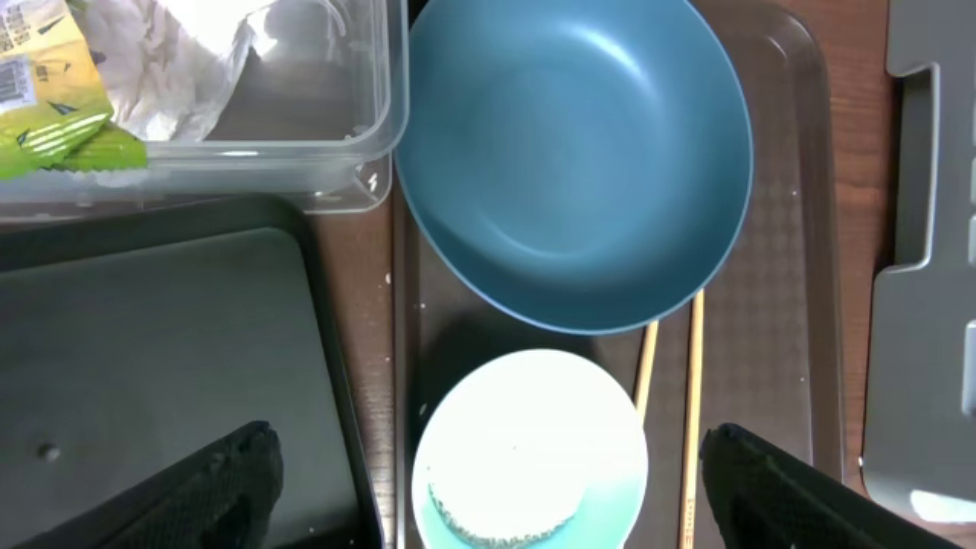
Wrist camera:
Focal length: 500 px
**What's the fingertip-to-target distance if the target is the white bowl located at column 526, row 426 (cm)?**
Approximately 18.5 centimeters

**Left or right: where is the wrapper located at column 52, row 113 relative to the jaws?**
Left

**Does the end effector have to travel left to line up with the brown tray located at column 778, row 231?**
Nope

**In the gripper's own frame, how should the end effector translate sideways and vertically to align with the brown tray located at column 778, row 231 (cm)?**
20.0 centimeters right, 5.0 centimeters down

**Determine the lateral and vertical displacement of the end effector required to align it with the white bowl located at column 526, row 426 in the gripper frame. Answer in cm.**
2.0 centimeters right, 12.2 centimeters down

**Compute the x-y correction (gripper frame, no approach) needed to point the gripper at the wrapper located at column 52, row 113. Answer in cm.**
11.9 centimeters left, 5.3 centimeters up

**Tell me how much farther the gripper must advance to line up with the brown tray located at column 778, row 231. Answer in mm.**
Approximately 251 millimeters

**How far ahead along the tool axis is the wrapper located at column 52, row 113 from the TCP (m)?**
Approximately 0.069 meters

